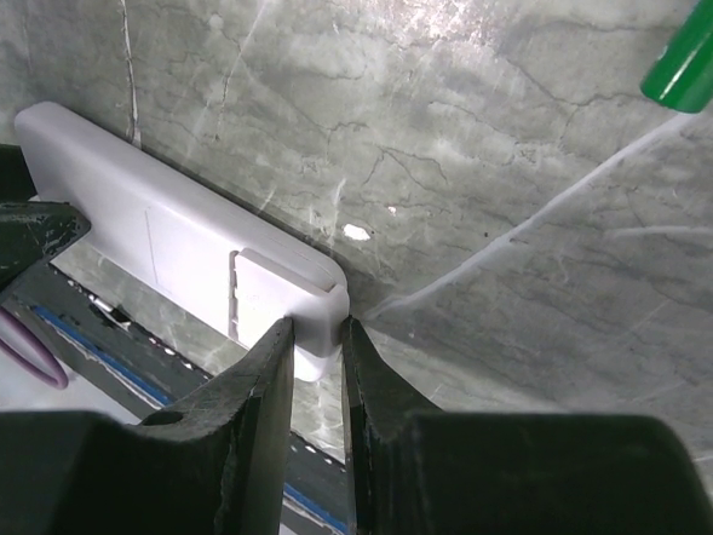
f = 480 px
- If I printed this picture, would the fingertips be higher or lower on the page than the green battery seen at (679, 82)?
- In the picture, the fingertips appear lower than the green battery seen at (679, 82).
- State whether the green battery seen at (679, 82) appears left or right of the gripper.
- I'm going with right.
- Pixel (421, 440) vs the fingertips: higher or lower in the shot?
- In the shot, pixel (421, 440) appears lower than the fingertips.
